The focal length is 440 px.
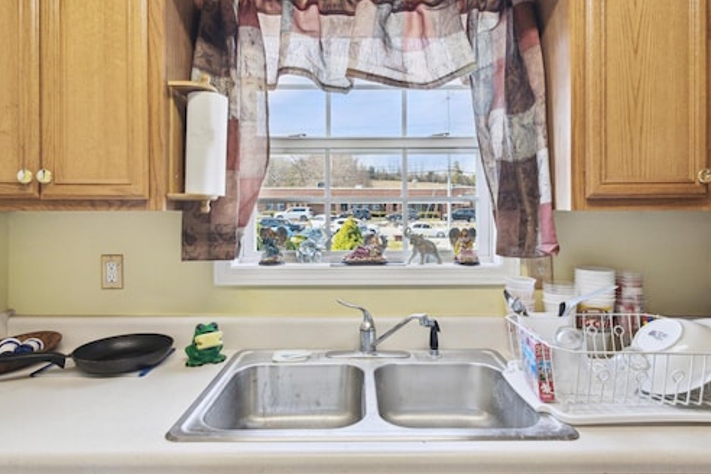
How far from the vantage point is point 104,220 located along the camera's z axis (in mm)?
1537

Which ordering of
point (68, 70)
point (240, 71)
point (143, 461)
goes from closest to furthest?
point (143, 461) → point (68, 70) → point (240, 71)

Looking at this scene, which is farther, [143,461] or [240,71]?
[240,71]

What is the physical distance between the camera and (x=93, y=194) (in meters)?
1.19

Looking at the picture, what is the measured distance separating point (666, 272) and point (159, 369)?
172 cm

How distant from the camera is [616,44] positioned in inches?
45.9

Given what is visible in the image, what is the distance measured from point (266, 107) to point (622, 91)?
107 cm

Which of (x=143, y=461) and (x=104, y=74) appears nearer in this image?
(x=143, y=461)

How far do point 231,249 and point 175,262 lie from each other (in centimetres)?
25

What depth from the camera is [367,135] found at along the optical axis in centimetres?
167

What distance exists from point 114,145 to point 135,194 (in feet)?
0.47

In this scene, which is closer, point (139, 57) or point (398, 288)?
point (139, 57)

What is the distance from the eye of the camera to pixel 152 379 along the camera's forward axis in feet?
4.13

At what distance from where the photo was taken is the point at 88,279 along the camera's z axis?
1.55m

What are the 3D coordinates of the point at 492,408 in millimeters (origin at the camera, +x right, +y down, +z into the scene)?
(416, 518, 1333)

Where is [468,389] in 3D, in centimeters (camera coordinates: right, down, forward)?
(36, 48, 139)

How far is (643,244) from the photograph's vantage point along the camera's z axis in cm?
152

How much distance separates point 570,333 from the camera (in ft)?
3.62

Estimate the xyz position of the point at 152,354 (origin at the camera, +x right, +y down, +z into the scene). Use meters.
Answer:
(-0.61, 0.35, 1.33)

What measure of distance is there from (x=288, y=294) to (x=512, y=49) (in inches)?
44.2

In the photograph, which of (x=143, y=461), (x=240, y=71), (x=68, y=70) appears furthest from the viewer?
(x=240, y=71)

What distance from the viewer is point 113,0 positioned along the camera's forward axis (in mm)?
1174

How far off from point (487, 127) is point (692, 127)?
556 millimetres
